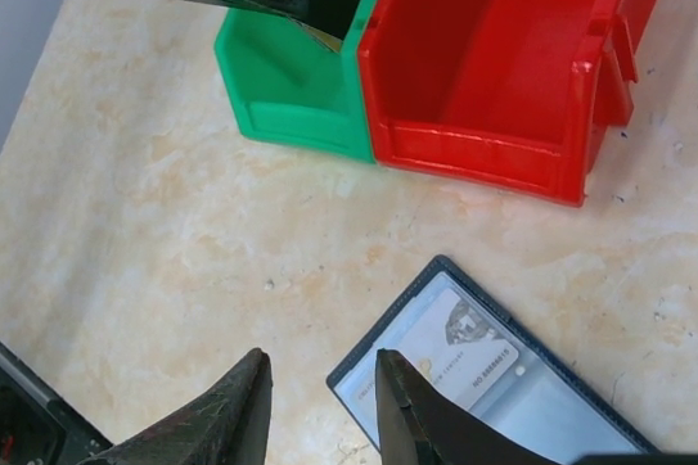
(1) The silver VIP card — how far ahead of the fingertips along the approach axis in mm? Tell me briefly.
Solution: Close to 92 mm.
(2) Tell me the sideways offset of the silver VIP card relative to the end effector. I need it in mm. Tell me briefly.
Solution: Around 61 mm to the right.
